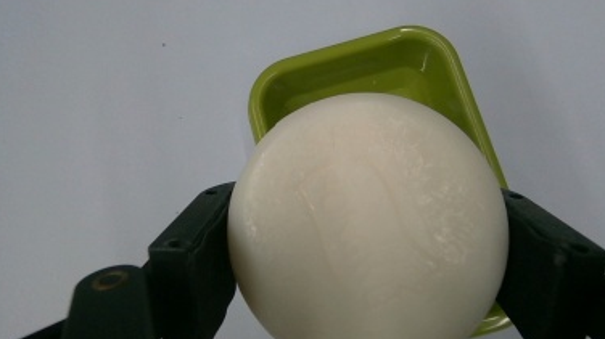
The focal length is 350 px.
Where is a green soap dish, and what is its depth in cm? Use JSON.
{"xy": [399, 61], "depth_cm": 16.4}
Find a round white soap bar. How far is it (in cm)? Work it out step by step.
Pixel: (369, 225)
Edges: (229, 232), (507, 232)
Size in pixels = 507 - 229 = 278 px
Physical size ≈ 6.1 cm
Depth = focal length · physical size / size in pixels = 350 · 6.1 / 278 = 7.7 cm
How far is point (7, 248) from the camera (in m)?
0.185
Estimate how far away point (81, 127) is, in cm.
19.4
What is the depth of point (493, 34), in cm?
18.5
